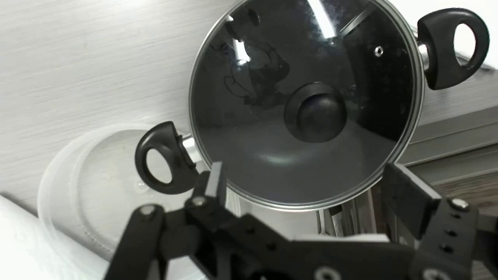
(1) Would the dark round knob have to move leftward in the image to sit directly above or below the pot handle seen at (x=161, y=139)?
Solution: yes
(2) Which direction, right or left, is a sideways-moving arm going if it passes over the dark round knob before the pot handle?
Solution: left
